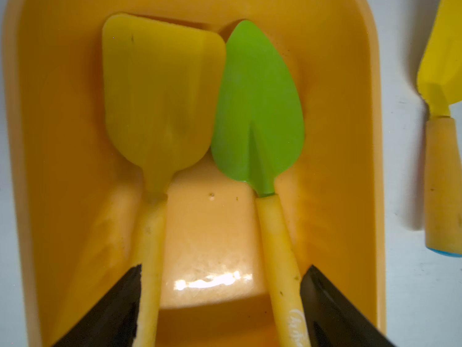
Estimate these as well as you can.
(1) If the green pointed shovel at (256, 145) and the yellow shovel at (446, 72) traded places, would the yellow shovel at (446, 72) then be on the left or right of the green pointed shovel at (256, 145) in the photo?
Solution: left
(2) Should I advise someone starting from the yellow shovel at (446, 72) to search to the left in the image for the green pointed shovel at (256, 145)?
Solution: yes
